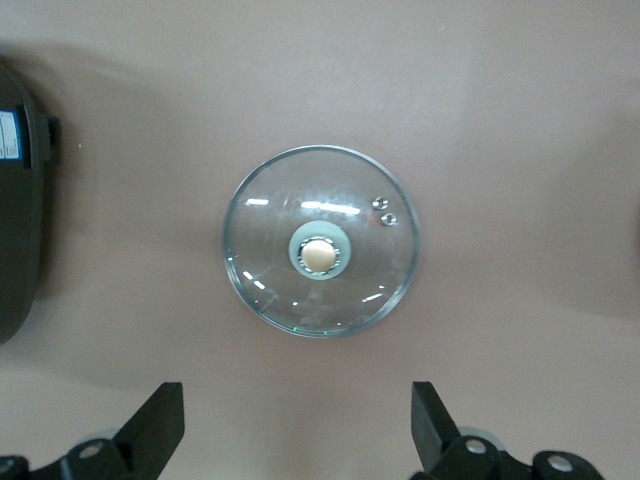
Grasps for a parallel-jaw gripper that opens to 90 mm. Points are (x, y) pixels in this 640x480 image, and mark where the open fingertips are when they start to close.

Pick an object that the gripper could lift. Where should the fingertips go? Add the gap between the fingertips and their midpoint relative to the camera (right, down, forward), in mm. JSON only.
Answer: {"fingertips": [[281, 243], [358, 253]], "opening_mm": 89, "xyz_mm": [-4, 5, 445]}

